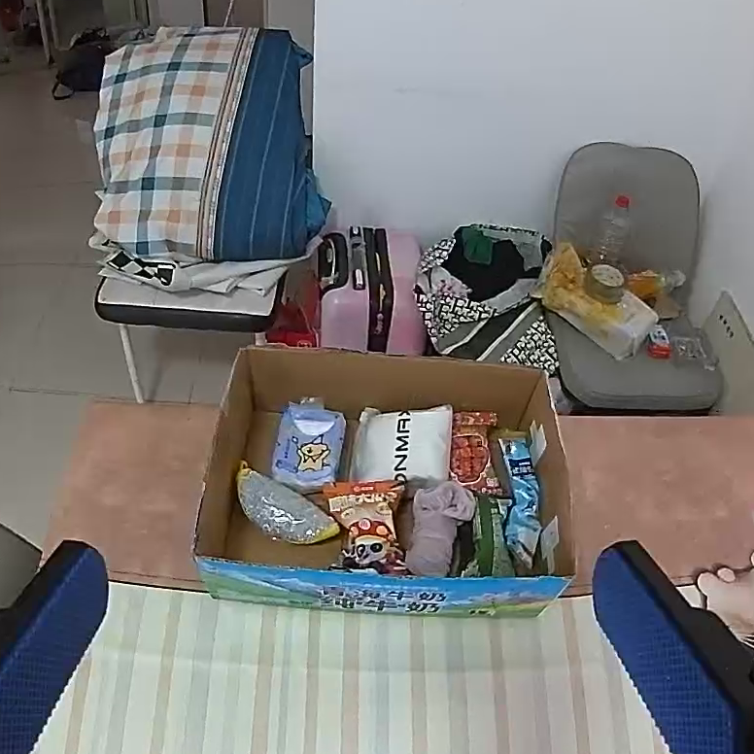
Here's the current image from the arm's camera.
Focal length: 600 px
the white pouch at pixel (394, 444) → the box at pixel (248, 566) length (centimeters): 21.4
true width of the white pouch at pixel (394, 444) (centimeters): 10.5
the box at pixel (248, 566) depth (centimeters): 47.8
